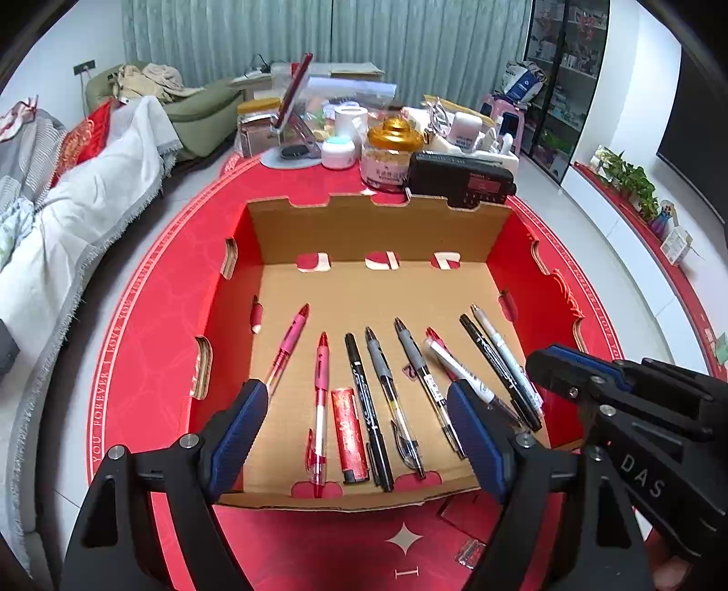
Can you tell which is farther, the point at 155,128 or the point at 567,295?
the point at 155,128

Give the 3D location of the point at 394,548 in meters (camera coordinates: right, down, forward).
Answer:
(0.028, 0.177, 0.150)

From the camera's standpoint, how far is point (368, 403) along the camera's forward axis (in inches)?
8.29

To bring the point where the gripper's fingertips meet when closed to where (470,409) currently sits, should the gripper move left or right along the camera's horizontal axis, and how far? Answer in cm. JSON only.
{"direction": "right", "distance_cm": 4.1}

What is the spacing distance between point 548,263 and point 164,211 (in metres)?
1.564

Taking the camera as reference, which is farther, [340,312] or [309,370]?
[340,312]

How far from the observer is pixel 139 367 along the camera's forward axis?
222 millimetres

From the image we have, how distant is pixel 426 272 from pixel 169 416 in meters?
0.305

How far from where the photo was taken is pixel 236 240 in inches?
8.35

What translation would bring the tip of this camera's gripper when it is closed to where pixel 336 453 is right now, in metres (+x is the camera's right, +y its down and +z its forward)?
(-0.016, 0.074, 0.062)

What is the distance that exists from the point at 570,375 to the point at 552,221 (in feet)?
5.161

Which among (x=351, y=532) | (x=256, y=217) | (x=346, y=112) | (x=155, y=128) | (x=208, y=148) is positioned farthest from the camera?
(x=208, y=148)

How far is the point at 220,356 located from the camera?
17.3 cm

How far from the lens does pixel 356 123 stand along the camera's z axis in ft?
1.331

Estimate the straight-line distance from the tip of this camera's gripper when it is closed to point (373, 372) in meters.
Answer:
0.106

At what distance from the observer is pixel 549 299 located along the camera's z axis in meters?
0.212

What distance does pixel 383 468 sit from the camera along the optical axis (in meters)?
0.181

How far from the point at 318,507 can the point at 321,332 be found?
0.164 meters

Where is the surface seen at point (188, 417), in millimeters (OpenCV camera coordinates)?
(-89, 57, 121)

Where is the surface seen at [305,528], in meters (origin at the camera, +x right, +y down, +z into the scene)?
(-0.038, 0.161, 0.158)

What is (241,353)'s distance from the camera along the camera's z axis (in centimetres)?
21.3

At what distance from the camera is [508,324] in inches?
10.68

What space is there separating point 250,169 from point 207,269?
272 mm

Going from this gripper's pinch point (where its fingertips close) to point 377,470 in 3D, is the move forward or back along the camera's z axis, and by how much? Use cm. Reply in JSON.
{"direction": "forward", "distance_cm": 5.2}

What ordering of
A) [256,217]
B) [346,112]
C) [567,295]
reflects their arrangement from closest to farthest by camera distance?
[567,295] < [256,217] < [346,112]

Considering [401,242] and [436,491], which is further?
[401,242]

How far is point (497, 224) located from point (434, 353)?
6.50 inches
